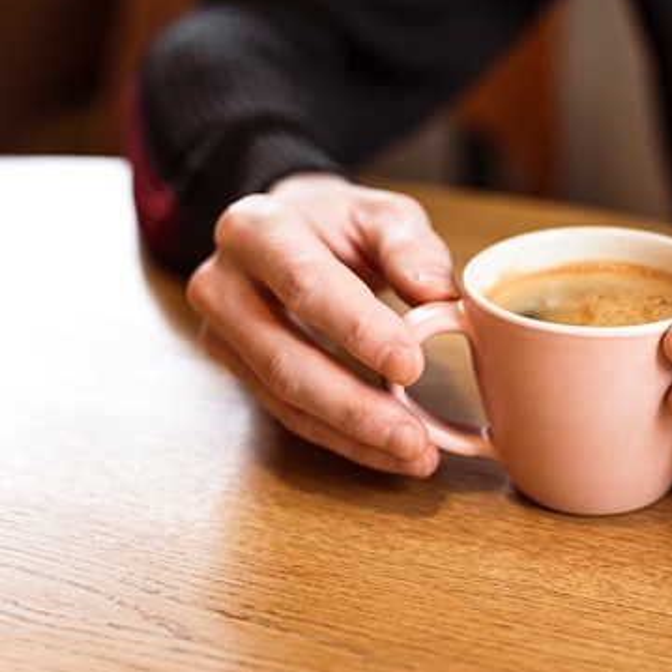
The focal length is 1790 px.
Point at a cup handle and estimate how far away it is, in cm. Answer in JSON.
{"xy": [431, 420], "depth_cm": 54.8}
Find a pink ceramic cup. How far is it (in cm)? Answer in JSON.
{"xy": [568, 377], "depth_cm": 51.2}
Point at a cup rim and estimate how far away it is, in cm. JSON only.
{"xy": [586, 229], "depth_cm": 57.9}
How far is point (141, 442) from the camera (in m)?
0.580
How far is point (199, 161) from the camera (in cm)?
68.4
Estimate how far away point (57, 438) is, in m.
0.581
